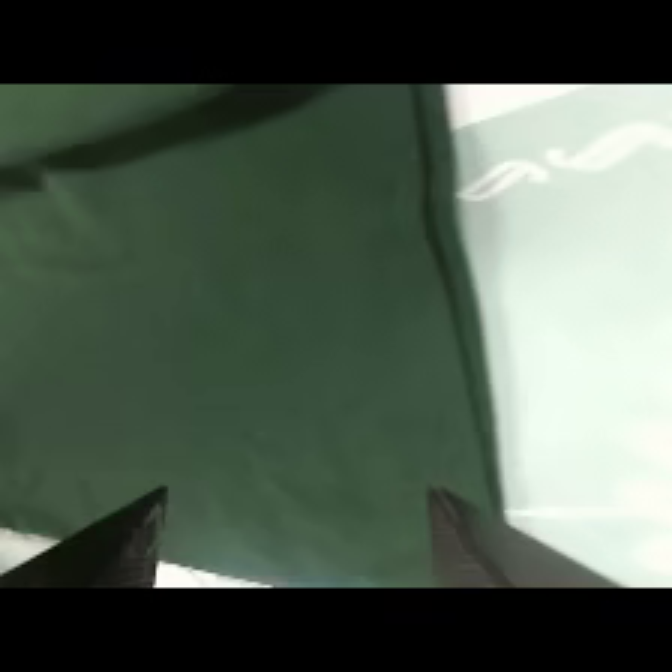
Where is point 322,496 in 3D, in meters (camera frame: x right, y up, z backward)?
(0.014, -0.055, -0.305)

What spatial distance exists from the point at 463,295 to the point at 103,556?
15.4 centimetres

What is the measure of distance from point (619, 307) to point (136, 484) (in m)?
0.247

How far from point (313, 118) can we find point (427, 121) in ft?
0.145

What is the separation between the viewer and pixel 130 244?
31.8cm

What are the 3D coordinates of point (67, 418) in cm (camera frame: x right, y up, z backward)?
(-12.0, -2.4, -36.7)

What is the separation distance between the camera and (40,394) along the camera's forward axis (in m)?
0.369

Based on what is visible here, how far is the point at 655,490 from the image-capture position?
224 mm

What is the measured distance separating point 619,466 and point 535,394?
1.38 inches

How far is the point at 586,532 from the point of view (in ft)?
0.793

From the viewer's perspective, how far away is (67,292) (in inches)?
13.61

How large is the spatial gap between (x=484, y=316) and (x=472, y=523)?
3.71 inches

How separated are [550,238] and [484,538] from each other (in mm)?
108

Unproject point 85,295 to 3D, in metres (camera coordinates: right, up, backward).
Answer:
(-0.102, 0.039, -0.341)

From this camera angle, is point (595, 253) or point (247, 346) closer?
point (595, 253)

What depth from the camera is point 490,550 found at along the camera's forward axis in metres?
0.152

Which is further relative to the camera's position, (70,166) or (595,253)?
(70,166)

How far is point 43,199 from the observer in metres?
0.337

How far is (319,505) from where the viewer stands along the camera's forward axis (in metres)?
0.307

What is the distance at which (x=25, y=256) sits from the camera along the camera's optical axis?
34.8 centimetres

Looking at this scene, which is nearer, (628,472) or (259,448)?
(628,472)
